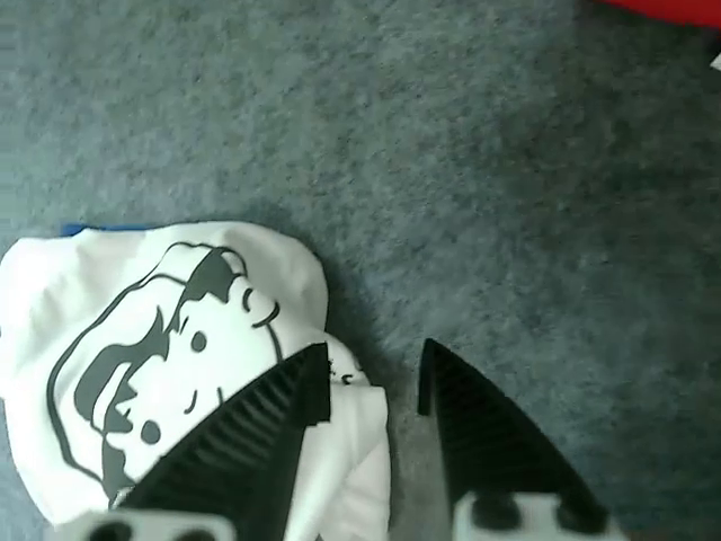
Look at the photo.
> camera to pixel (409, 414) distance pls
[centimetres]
From the viewpoint of this photo, pixel (409, 414) is 25 cm away.
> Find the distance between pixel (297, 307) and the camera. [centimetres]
Relative to the camera, pixel (297, 307) sits at a depth of 24 cm.
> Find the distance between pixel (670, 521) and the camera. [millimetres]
The distance from the camera to pixel (670, 521) is 220 mm.
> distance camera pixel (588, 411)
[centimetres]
The distance between the lens and pixel (588, 411) is 23 cm.
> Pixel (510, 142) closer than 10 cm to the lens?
No
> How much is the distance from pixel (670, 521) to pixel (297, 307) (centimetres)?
Going straight from pixel (670, 521) to pixel (297, 307) covers 19 cm.
